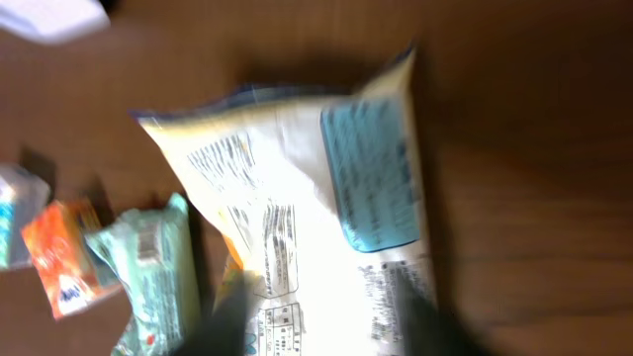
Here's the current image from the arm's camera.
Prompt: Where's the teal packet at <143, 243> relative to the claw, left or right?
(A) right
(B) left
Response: B

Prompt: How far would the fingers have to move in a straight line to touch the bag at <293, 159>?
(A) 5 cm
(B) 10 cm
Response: A

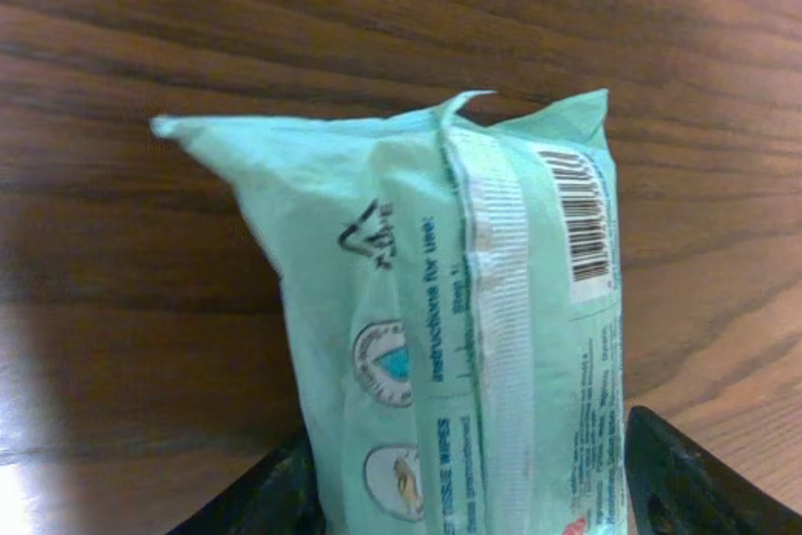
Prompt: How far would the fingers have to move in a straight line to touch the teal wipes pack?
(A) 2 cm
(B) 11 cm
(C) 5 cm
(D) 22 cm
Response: C

